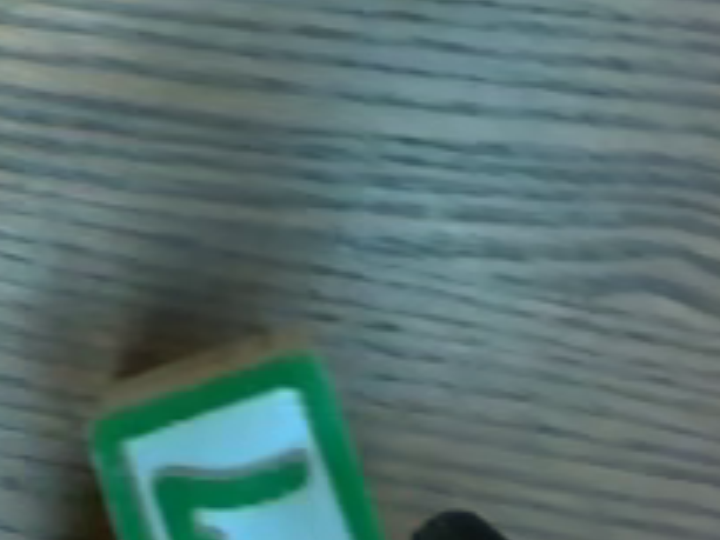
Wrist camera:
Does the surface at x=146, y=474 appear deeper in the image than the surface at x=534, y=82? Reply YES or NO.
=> NO
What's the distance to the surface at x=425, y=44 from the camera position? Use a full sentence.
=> Seen from the camera, the surface at x=425, y=44 lies at a depth of 17.0 centimetres.
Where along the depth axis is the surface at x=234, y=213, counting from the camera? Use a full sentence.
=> Seen from the camera, the surface at x=234, y=213 lies at a depth of 16.8 centimetres.
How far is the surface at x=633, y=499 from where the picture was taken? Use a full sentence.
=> From where the picture was taken, the surface at x=633, y=499 is about 17.7 centimetres away.
